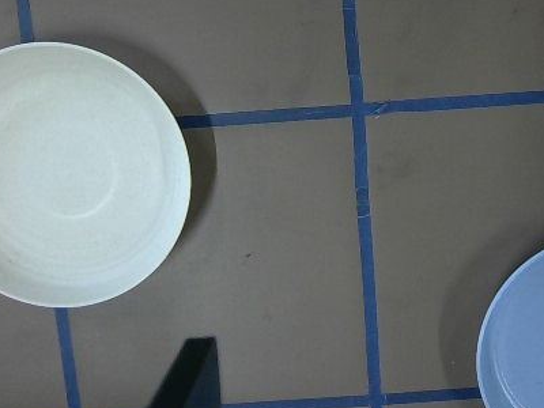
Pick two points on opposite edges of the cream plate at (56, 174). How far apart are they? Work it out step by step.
Actual size ~ 20.1 cm
Edges: (56, 44), (56, 305)
Size in the image = 305 - 44 = 261 px
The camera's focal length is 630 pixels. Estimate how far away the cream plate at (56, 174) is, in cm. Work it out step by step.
Distance = focal length * actual size / size in the image = 630 * 20.1 / 261 = 48.5 cm
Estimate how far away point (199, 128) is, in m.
0.487
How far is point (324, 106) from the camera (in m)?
0.487
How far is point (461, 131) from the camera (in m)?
0.491
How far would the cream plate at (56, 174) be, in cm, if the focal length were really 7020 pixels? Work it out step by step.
Distance = focal length * actual size / size in the image = 7020 * 20.1 / 261 = 540.6 cm
